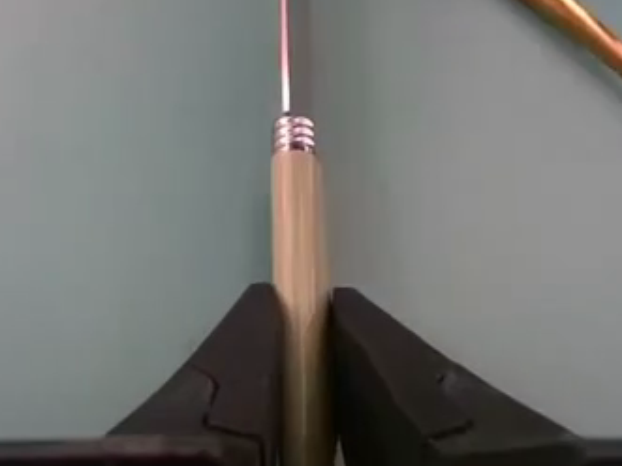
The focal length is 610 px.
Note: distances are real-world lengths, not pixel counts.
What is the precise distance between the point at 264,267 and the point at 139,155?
0.03m

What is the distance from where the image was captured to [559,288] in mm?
128

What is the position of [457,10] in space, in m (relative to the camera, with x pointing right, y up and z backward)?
(0.035, 0.054, -0.149)

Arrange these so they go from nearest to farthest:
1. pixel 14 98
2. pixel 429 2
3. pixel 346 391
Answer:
pixel 346 391 < pixel 14 98 < pixel 429 2

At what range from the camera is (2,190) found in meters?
0.11

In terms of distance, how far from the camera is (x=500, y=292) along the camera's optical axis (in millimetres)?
124

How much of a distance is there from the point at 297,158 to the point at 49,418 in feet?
0.20

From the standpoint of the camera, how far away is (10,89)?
0.12m

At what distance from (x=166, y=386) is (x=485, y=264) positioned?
0.08 metres

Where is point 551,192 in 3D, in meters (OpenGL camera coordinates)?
(0.051, 0.009, -0.136)

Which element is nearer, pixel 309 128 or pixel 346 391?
pixel 346 391

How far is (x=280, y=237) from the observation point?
4.15 inches

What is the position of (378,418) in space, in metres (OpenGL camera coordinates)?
(0.008, -0.023, -0.078)

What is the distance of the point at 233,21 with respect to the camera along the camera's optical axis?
13.4cm

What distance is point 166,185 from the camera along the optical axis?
117 mm

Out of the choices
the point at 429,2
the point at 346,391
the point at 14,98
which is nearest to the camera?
the point at 346,391

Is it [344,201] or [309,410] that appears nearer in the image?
[309,410]

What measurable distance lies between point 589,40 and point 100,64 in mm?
114

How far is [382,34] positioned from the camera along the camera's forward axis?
14.2 cm

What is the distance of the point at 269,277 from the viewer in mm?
115

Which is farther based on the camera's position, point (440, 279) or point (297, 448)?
point (440, 279)

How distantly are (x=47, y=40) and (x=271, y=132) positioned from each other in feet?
0.17

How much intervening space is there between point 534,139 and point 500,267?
33mm
